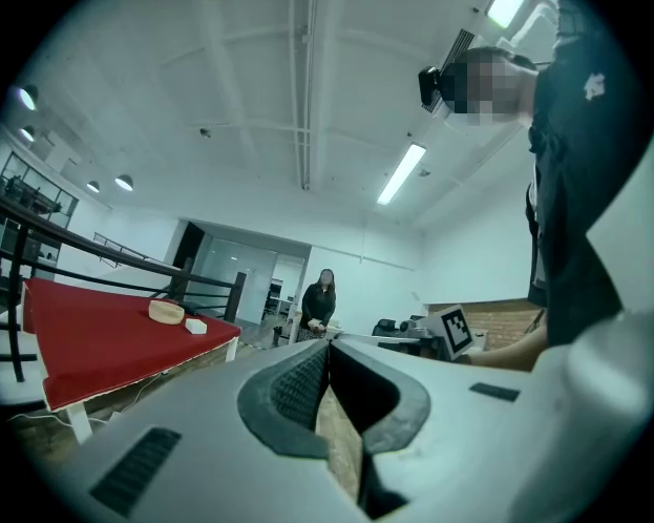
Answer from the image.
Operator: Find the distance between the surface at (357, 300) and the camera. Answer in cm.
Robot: 315.2 centimeters
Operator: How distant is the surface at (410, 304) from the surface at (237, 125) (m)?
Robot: 5.014 meters
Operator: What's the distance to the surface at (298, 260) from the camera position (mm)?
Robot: 5758 millimeters
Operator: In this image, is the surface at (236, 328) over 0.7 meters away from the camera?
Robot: Yes
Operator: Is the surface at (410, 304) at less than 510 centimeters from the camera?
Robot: Yes
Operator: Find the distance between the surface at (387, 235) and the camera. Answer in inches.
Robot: 137.6 inches
